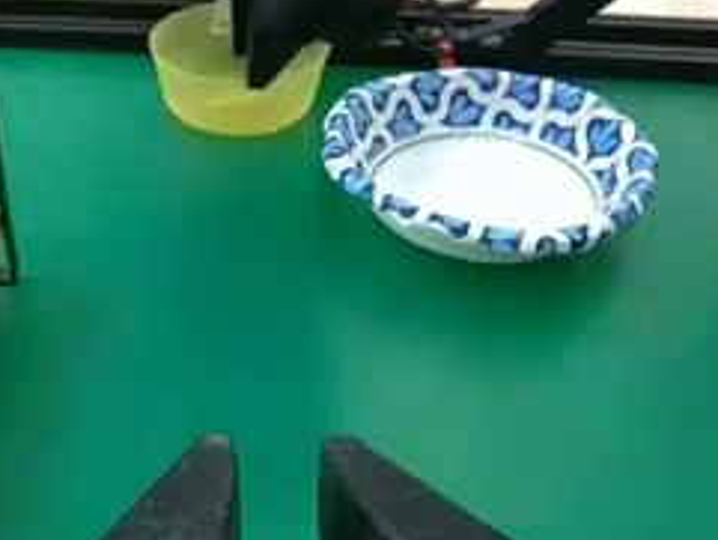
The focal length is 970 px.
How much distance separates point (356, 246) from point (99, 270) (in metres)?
0.142

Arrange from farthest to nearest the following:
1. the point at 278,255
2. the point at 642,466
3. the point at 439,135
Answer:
the point at 439,135 > the point at 278,255 > the point at 642,466

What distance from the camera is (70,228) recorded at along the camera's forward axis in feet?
1.755

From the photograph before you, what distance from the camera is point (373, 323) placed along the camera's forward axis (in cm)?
49.6

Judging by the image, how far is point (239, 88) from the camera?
2.021ft

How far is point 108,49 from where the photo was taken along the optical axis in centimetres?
70.5

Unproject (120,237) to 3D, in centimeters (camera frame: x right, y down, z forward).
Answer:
(-13.5, -1.9, 53.2)

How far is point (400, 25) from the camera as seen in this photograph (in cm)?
72.7

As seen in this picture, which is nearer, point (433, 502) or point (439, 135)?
point (433, 502)

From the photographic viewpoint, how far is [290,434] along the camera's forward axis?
43.1 centimetres

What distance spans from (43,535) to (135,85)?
381 mm

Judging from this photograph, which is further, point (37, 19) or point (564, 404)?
point (37, 19)

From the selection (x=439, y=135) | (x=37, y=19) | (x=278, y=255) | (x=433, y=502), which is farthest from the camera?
(x=37, y=19)

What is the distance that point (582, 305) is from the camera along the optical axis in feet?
1.720

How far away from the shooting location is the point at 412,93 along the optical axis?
0.621 m

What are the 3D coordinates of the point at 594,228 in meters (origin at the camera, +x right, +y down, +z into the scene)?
(0.114, -0.020, 0.509)

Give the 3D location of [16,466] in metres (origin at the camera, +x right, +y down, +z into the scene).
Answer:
(-0.148, 0.085, 0.398)

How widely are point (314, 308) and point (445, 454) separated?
109 millimetres

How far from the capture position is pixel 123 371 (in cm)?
45.0

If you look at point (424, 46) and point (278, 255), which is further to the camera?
point (424, 46)

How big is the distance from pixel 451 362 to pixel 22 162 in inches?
11.55

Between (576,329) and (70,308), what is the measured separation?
0.841ft

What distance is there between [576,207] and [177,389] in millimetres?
262
